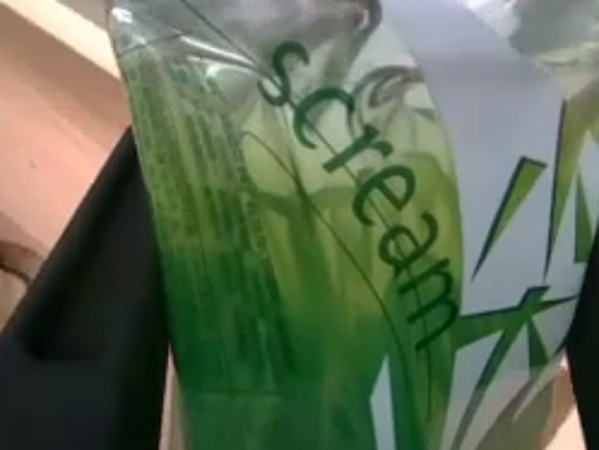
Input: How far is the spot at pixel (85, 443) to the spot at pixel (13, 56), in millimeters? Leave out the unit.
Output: 572
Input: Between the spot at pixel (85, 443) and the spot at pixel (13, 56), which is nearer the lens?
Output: spot at pixel (85, 443)
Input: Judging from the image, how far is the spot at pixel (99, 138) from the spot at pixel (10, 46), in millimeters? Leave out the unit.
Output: 107
